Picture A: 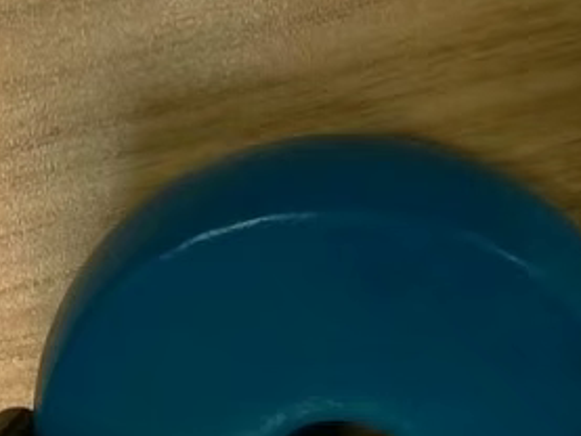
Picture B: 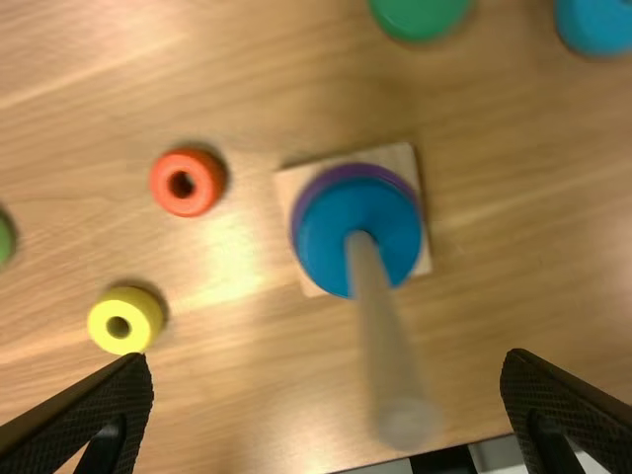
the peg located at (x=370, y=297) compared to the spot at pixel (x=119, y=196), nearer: peg located at (x=370, y=297)
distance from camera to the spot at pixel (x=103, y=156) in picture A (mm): 92
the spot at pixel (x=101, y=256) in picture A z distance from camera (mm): 82
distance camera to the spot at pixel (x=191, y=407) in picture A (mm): 79
